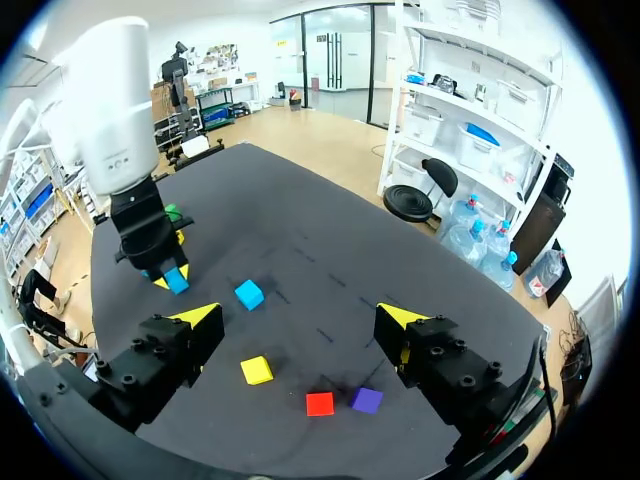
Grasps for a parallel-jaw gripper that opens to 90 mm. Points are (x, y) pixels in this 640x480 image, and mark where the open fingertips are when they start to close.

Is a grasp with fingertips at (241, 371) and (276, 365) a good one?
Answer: Yes

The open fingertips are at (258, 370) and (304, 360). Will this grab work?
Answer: No

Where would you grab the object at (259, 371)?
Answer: [[241, 377], [278, 366]]

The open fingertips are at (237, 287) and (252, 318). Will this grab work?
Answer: Yes

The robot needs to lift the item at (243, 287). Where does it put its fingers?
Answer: [[239, 281], [264, 317]]

